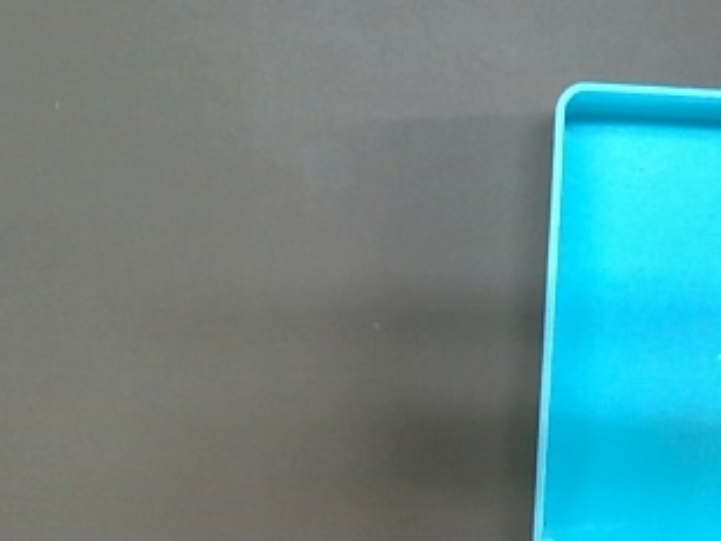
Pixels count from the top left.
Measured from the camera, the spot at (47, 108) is 22.7 inches away.
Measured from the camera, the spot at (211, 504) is 23.5 inches away.
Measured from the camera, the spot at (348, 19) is 21.4 inches away.
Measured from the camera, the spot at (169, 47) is 22.1 inches away.
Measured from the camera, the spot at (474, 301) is 21.8 inches away.
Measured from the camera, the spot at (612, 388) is 21.6 inches away.
